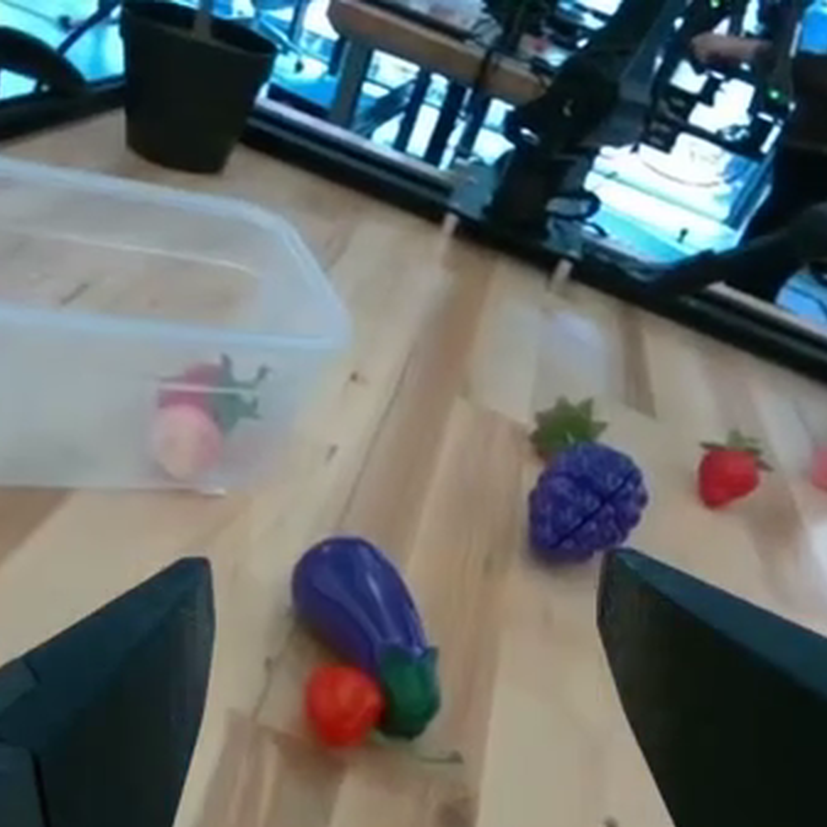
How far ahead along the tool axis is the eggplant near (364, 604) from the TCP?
140 mm
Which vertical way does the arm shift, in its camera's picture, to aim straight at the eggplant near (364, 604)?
down
